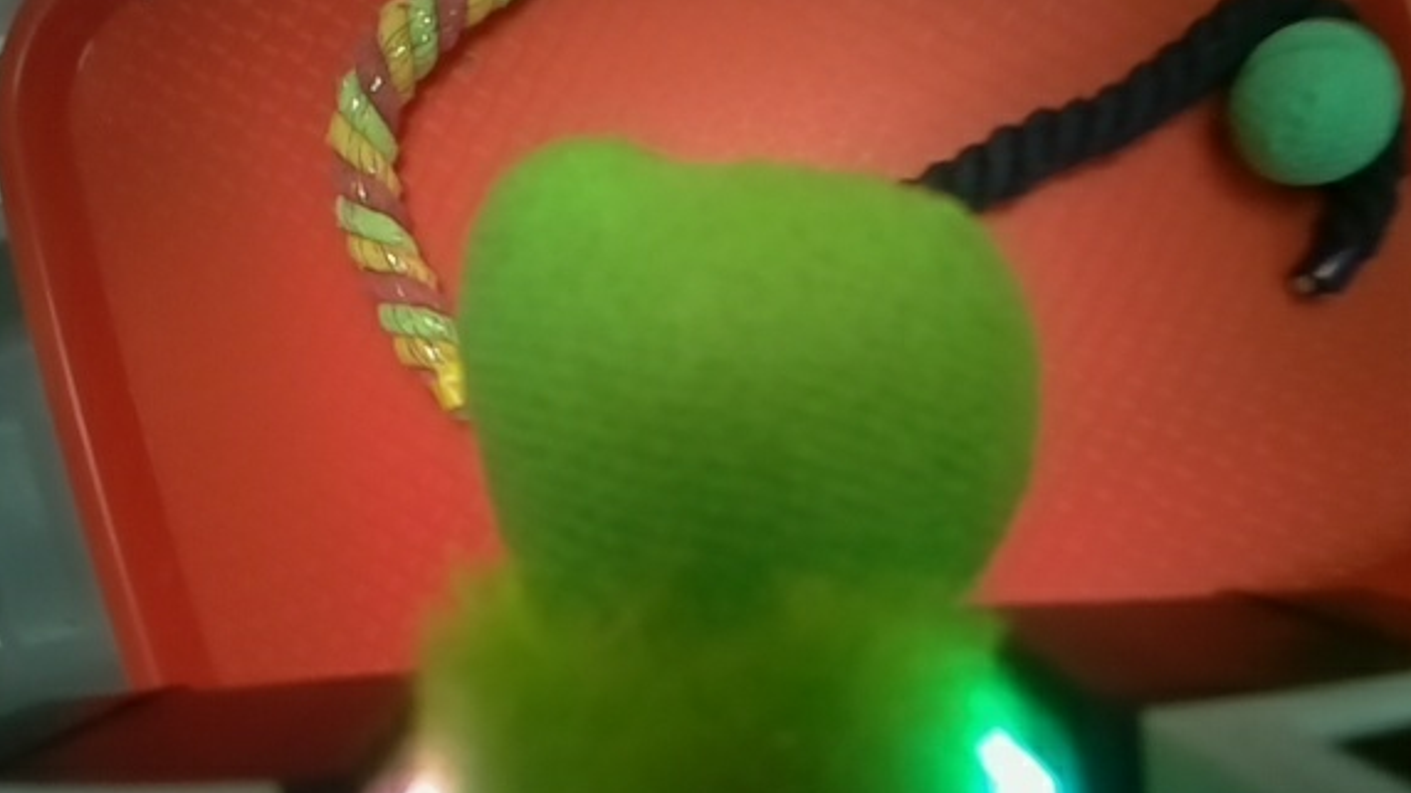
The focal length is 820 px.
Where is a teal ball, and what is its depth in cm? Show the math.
Position in the image: (1315, 97)
Edge pixels: (1229, 102), (1402, 102)
Size in pixels = 1402 - 1229 = 173 px
Actual size ≈ 4.1 cm
Depth = focal length · actual size / size in pixels = 820 · 4.1 / 173 = 19.4 cm
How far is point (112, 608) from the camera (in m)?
0.220
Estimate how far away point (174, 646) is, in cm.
22.6
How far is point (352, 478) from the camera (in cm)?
23.1
